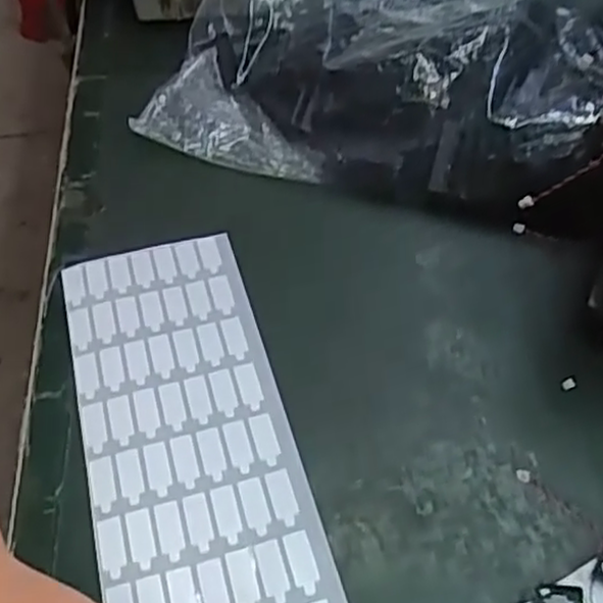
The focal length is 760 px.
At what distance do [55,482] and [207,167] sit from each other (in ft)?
0.46

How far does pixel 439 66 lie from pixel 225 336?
13.3 cm

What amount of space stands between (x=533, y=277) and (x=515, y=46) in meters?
0.09

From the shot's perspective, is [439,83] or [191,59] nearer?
[439,83]

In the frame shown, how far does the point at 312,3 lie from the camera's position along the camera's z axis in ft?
1.13

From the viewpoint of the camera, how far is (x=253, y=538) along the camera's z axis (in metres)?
0.21

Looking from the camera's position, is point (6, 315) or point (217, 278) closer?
point (217, 278)

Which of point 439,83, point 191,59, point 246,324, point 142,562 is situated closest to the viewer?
point 142,562

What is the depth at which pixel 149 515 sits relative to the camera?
0.22 m

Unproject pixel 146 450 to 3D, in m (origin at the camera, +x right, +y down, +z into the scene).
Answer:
(-0.047, 0.045, 0.229)

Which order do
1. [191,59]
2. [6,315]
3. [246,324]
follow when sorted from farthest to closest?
[6,315], [191,59], [246,324]

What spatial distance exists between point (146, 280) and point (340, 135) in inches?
3.78

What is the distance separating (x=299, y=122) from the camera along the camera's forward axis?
30.8cm

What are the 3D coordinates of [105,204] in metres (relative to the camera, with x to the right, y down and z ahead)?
(-0.077, -0.038, 0.298)

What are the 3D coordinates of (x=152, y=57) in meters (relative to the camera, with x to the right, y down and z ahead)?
(-0.068, -0.111, 0.344)

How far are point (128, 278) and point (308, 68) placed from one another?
0.390 ft

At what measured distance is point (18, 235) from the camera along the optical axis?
137.2 centimetres

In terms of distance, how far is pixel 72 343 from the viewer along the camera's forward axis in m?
0.25

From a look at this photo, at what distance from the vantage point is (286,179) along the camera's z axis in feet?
0.98

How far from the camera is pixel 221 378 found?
0.798 ft

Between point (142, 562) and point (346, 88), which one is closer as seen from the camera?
point (142, 562)

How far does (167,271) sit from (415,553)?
0.13m

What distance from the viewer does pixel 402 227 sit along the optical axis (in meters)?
0.28
